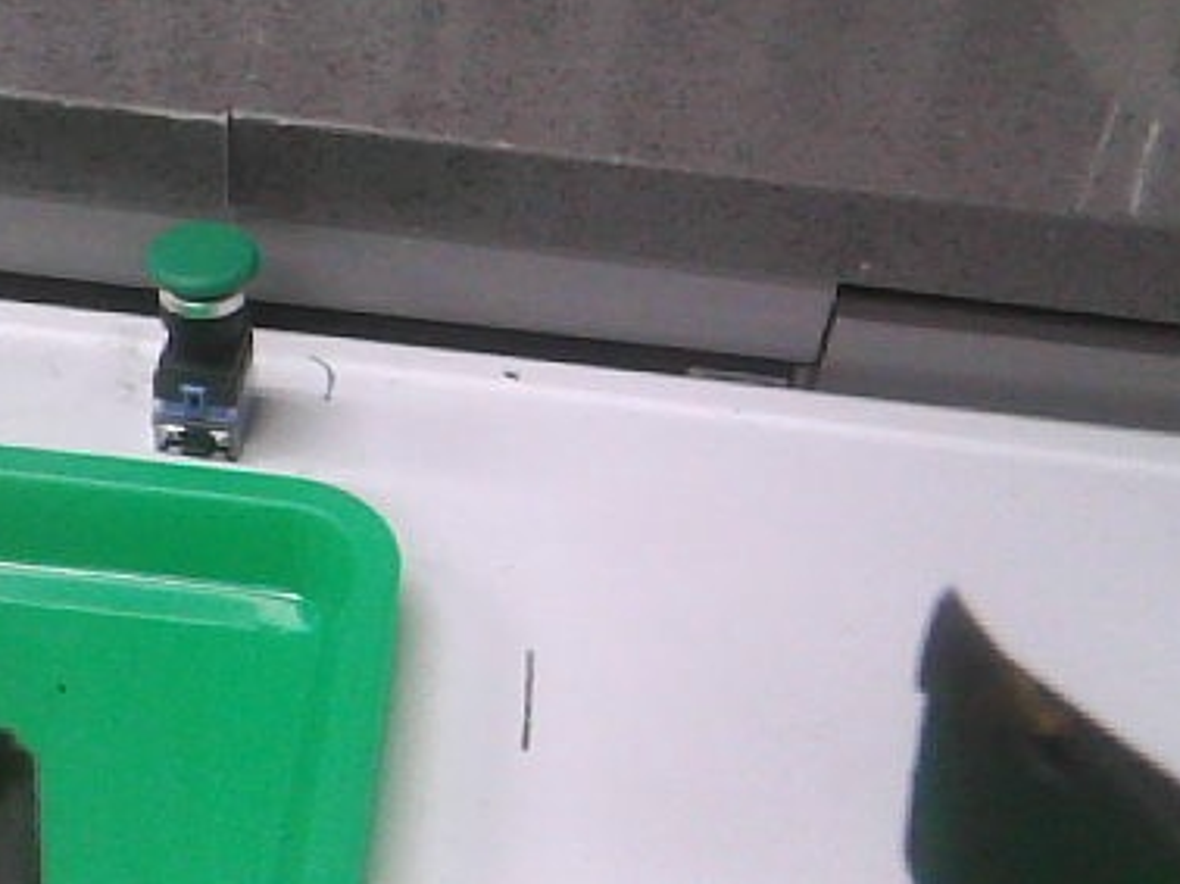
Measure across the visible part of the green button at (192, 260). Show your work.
Actual span ≈ 3.5 cm
Opposite edges: (148, 260), (257, 260)
Span in the image = 257 − 148 = 109 px
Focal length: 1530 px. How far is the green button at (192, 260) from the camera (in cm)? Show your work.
Depth = focal length × actual span ÷ span in the image = 1530 × 3.5 ÷ 109 = 49.1 cm
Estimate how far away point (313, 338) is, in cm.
59.8
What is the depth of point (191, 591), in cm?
48.3
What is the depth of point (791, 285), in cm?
56.6
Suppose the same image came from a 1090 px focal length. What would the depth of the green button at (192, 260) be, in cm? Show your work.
Depth = focal length × actual span ÷ span in the image = 1090 × 3.5 ÷ 109 = 35.0 cm
